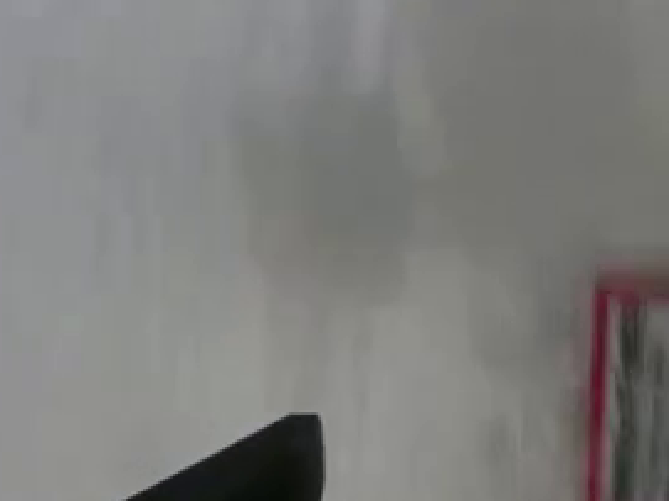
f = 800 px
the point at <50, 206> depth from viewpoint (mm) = 162
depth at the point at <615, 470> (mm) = 146
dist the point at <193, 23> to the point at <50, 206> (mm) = 44
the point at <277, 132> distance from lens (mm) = 148
